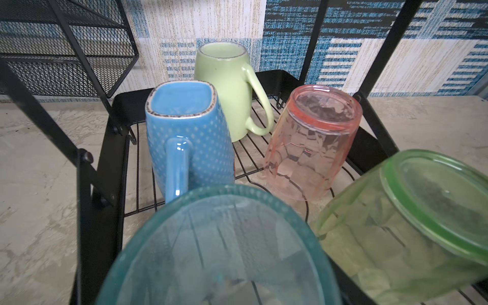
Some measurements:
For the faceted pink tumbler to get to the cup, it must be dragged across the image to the left.
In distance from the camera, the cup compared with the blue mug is farther.
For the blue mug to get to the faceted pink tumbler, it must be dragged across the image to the right.
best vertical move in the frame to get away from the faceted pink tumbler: down
